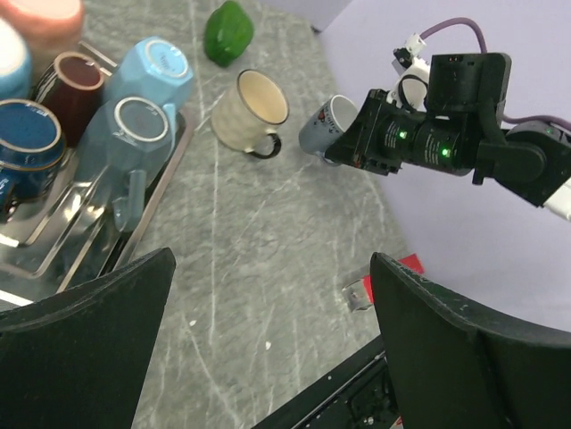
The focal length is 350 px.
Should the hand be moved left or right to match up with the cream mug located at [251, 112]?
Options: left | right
left

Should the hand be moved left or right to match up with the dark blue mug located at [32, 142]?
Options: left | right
left

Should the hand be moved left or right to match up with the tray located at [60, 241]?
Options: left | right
left

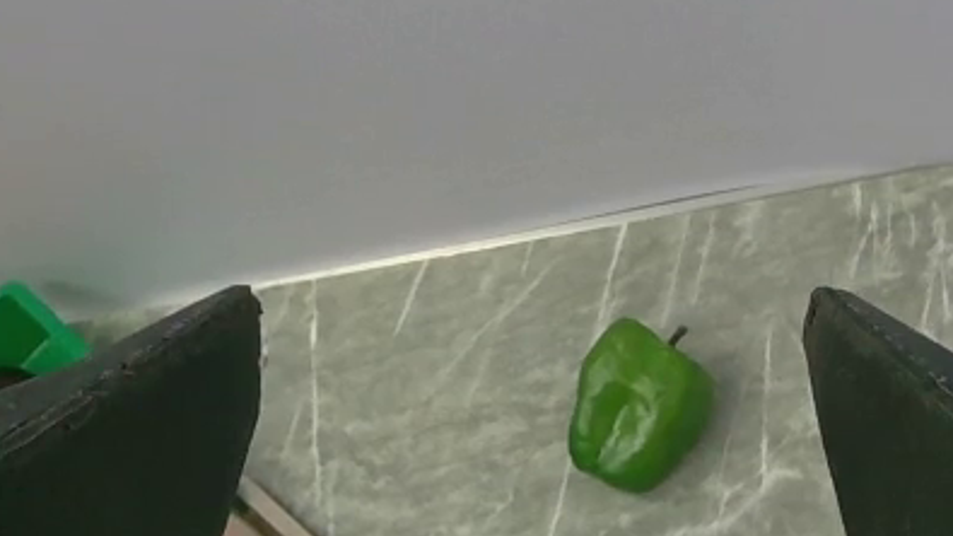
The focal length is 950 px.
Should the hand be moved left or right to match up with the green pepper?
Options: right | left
right

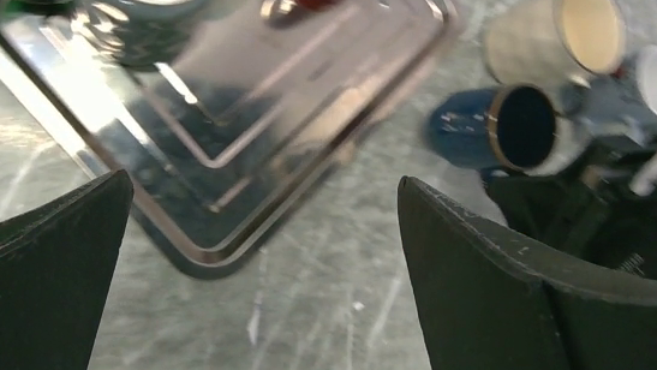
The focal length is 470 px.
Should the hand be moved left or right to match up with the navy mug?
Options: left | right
right

